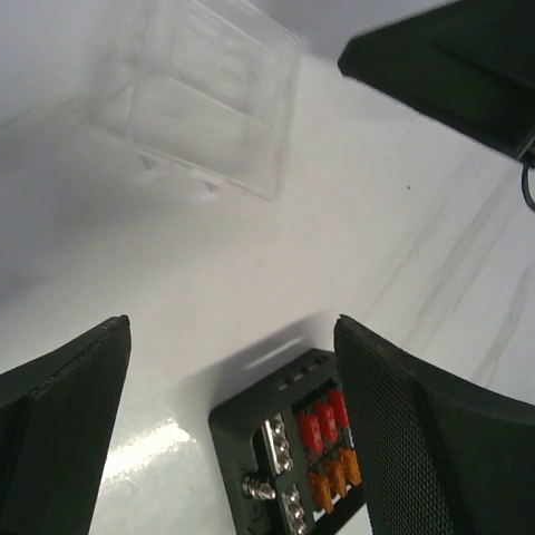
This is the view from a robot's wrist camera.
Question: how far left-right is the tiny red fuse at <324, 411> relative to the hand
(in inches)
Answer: Right: 2.1 in

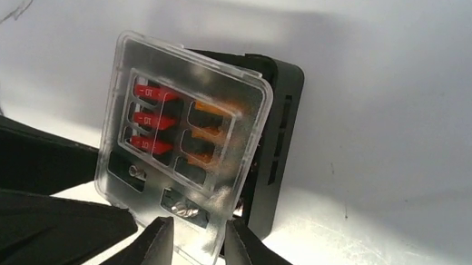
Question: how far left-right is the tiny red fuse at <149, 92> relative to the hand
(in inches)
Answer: Left: 0.8 in

